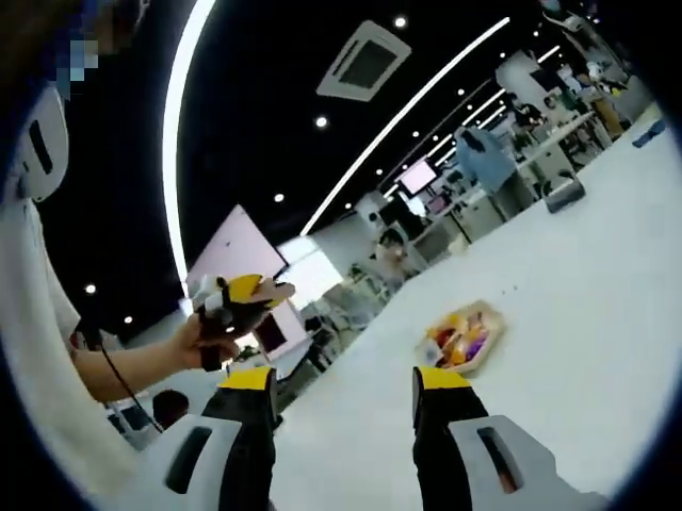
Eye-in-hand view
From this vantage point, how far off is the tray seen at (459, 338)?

Around 38 cm.

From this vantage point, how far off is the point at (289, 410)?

Around 65 cm.

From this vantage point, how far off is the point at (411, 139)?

Around 481 cm.

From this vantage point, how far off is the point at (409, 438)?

Around 26 cm.

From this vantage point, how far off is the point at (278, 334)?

Around 102 cm.

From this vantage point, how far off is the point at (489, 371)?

Around 27 cm.

